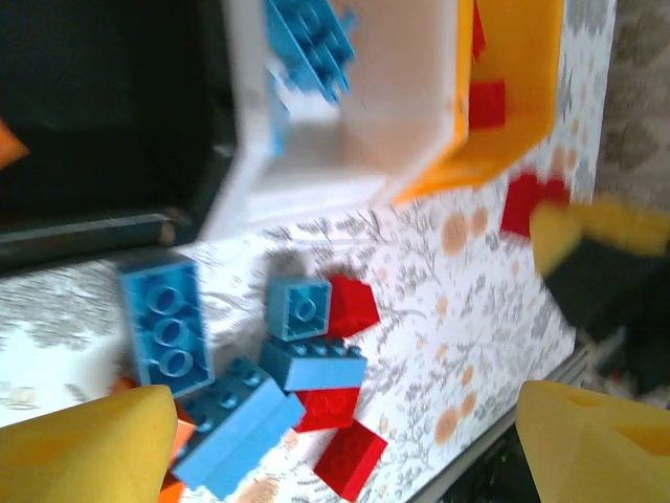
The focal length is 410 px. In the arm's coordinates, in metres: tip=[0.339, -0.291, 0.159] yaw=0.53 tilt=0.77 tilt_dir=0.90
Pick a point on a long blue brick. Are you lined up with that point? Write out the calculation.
Long blue brick: pixel (233, 406)
Spot straight below the gripper: (163, 292)
Error right in the picture ≈ 0.027 m
Error up in the picture ≈ -0.067 m
Picture right, in the arm's axes = (cos(yaw), sin(yaw)) = (cos(0.53), sin(0.53)) = (0.863, 0.506)
Picture up, in the arm's axes = (-sin(yaw), cos(yaw)) = (-0.506, 0.863)
Move = error right × picture right + error up × picture up = 0.027 × (0.863, 0.506) + (-0.067) × (-0.506, 0.863) = (0.057, -0.044) m
New position = tip + move = (0.339, -0.291) + (0.057, -0.044) = (0.396, -0.335) m
Length of the move = √(0.057² + (-0.044)²) = 0.072 m
Lined up (within 0.02 m)? 0.072 ≥ 0.02, so no
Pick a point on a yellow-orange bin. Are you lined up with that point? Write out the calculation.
Yellow-orange bin: pixel (521, 28)
Spot straight below the gripper: (163, 292)
Error right in the picture ≈ 0.237 m
Error up in the picture ≈ 0.145 m
Picture right, in the arm's axes = (cos(yaw), sin(yaw)) = (cos(0.53), sin(0.53)) = (0.863, 0.506)
Picture up, in the arm's axes = (-sin(yaw), cos(yaw)) = (-0.506, 0.863)
Move = error right × picture right + error up × picture up = 0.237 × (0.863, 0.506) + 0.145 × (-0.506, 0.863) = (0.131, 0.245) m
New position = tip + move = (0.339, -0.291) + (0.131, 0.245) = (0.470, -0.046) m
Length of the move = √(0.131² + 0.245²) = 0.278 m
Lined up (within 0.02 m)? 0.278 ≥ 0.02, so no
